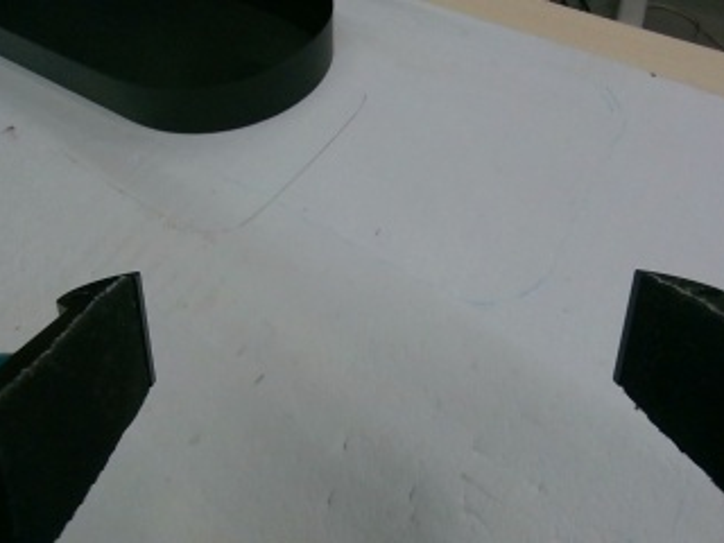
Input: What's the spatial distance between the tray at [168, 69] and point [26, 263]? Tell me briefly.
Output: Looks like 15.1 centimeters.
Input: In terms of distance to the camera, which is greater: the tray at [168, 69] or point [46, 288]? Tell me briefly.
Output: The more distant is the tray at [168, 69].
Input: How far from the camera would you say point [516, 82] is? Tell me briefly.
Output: 29.6 centimeters, roughly.
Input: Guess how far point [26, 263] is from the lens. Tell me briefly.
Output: Somewhere near 22.1 centimeters.
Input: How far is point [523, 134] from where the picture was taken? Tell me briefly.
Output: 27.1 centimeters, roughly.
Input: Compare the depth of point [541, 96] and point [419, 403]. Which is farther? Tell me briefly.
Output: I'd go with point [541, 96].
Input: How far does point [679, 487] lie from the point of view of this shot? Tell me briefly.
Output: It's 17.5 centimeters away.
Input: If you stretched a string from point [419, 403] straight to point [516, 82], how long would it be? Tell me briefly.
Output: Best guess: 20.6 centimeters.
